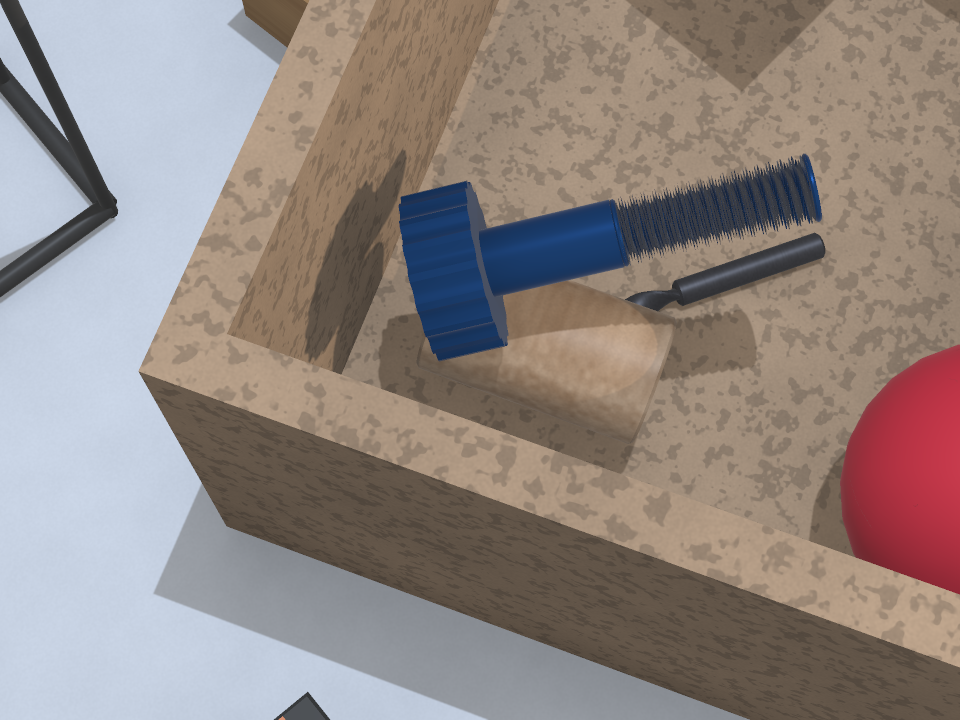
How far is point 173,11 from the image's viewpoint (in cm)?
49.3

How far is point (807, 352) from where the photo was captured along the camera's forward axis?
17.94 inches

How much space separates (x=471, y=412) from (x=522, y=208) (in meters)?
0.058

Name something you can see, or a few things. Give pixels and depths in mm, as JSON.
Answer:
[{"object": "bolt", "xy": [568, 244], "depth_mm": 388}]

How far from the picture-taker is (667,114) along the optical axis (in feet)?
1.569

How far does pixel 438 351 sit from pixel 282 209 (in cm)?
6.3

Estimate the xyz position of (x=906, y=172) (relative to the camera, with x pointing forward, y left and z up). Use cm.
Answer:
(47.2, -11.4, 5.0)

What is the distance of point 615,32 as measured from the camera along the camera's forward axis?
1.596ft

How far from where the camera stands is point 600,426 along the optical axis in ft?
1.395

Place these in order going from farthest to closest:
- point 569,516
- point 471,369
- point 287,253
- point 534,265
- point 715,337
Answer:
point 715,337 → point 471,369 → point 534,265 → point 287,253 → point 569,516

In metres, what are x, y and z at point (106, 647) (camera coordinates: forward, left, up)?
(0.434, 0.092, -0.071)

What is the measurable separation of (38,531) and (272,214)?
14.3 centimetres

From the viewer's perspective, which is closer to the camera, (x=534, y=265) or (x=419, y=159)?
(x=534, y=265)

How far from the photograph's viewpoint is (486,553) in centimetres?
36.5

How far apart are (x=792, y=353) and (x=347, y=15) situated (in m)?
0.161

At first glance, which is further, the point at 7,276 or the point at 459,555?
the point at 7,276

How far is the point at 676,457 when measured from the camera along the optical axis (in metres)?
0.446

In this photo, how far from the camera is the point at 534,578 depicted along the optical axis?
370mm
